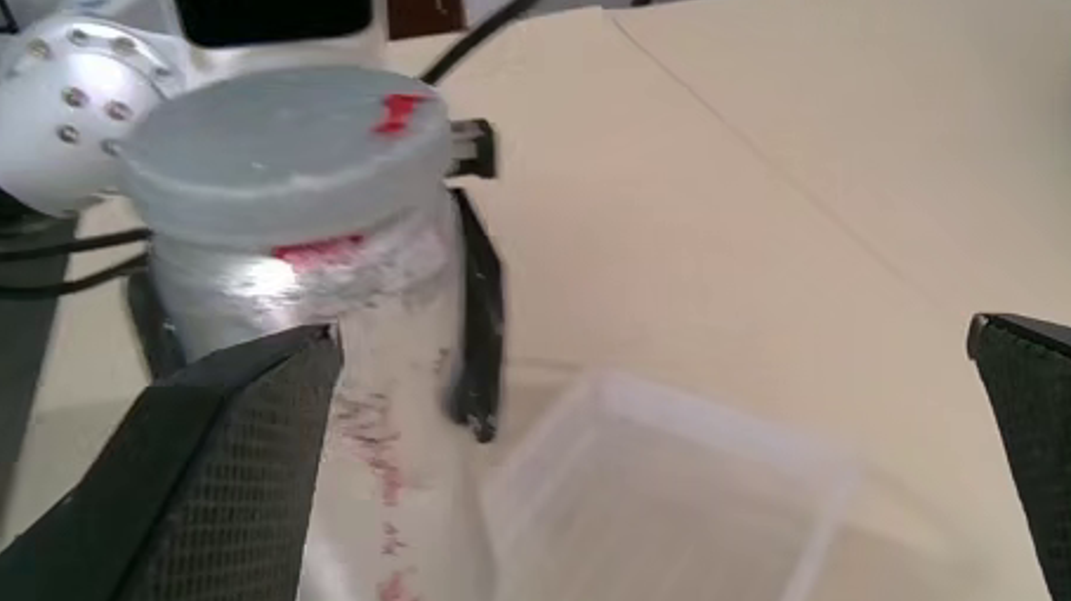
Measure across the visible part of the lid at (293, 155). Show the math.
Real span ≈ 5.2 cm
Opposite edges: (122, 175), (448, 138)
Apparent span = √((448 − 122)² + (175 − 138)²) = 328 px
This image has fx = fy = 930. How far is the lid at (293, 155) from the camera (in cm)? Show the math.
Distance = focal length × real span ÷ apparent span = 930 × 5.2 ÷ 328 = 14.7 cm
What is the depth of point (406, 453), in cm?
17.1
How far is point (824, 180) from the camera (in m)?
0.541
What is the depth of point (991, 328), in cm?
10.1
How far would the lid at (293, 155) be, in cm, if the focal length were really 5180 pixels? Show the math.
Distance = focal length × real span ÷ apparent span = 5180 × 5.2 ÷ 328 = 82.1 cm
